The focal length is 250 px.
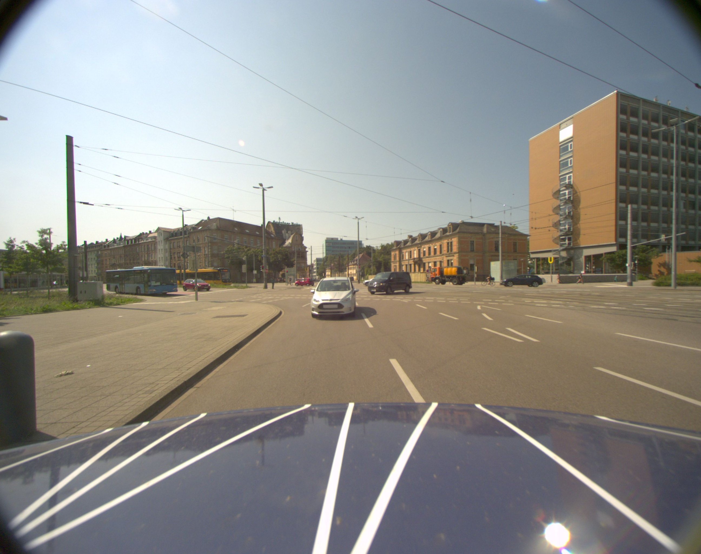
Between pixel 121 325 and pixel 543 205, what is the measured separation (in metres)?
82.6

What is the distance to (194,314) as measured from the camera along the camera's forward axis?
12126mm

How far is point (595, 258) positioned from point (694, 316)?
213 feet

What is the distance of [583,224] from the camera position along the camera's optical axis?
55.3 metres

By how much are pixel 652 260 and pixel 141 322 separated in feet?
254

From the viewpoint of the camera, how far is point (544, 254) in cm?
6442

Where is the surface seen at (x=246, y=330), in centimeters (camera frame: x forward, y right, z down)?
(763, -327, 159)

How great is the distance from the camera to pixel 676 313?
9954 millimetres

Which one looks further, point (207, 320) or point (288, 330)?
point (207, 320)

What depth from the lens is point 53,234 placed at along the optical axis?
19.4 metres

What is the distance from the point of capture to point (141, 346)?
620 cm

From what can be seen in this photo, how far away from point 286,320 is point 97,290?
13.7 m

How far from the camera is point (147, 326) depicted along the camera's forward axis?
30.0 feet

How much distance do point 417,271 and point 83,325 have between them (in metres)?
70.6

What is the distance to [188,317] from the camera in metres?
11.2

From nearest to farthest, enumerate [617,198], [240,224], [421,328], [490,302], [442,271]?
[421,328] → [490,302] → [442,271] → [617,198] → [240,224]

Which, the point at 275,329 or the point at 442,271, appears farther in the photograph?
the point at 442,271

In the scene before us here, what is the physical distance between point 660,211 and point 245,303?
8518cm

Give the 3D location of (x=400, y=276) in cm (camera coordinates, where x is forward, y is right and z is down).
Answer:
(2218, 434, -31)

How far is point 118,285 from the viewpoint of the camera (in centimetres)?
2825

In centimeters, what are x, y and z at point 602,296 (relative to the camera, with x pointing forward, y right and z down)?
(1710, 1744, 119)

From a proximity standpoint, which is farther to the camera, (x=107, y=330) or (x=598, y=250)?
(x=598, y=250)

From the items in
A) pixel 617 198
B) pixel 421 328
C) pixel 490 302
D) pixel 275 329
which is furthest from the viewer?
pixel 617 198
